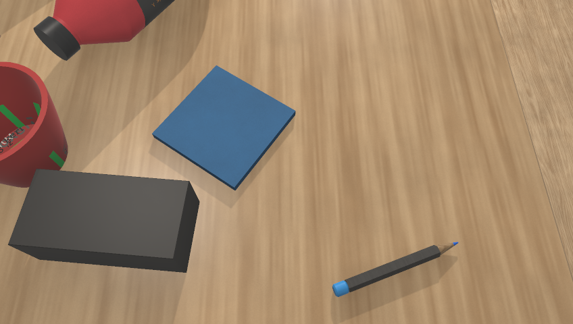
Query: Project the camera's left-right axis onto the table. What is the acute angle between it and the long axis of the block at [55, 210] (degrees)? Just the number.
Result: 5
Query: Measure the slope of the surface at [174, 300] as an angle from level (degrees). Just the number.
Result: 0
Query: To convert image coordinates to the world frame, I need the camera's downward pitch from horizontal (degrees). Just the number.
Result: 64
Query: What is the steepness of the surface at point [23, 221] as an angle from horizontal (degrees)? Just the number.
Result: 0
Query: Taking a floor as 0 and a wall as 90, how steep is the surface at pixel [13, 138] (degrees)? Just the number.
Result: 0
